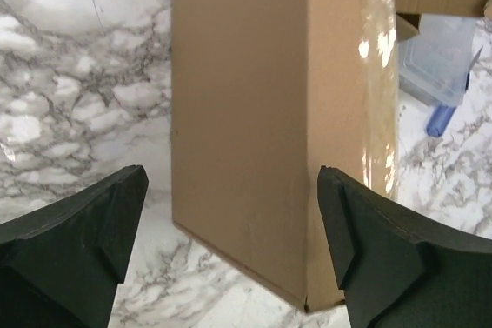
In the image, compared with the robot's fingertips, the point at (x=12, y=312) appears lower.
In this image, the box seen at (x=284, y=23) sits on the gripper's right.
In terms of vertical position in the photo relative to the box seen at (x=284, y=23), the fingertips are further down.
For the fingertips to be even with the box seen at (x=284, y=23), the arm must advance 7 centimetres.
